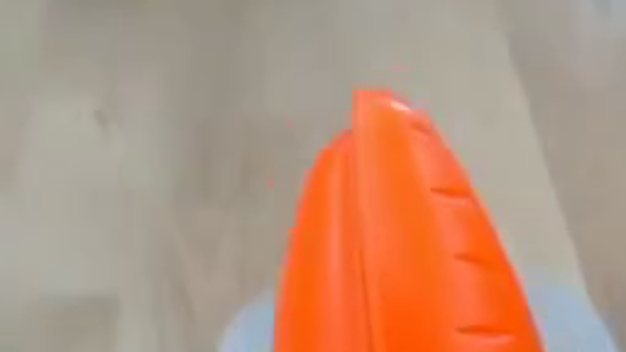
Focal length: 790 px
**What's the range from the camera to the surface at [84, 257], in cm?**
31.8 cm

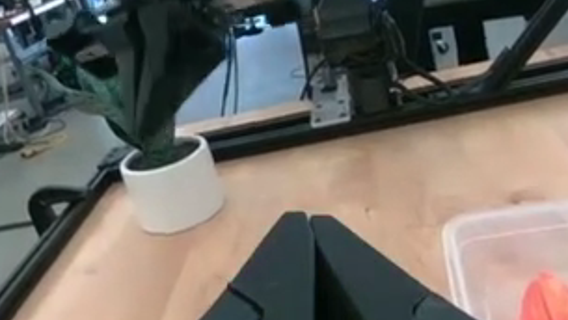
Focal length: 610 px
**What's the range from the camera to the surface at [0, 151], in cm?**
444.3 cm

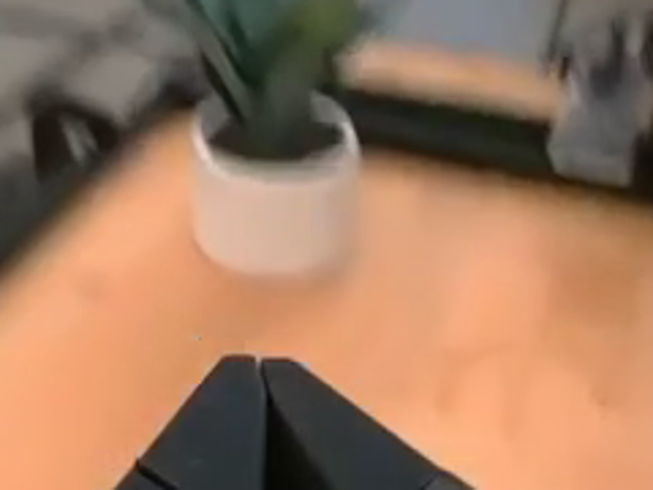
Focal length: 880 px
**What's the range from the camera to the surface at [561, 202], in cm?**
61.7 cm

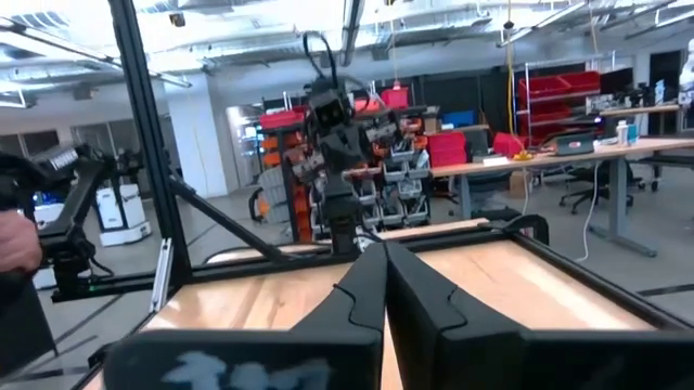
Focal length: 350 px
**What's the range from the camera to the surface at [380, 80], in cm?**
523.4 cm

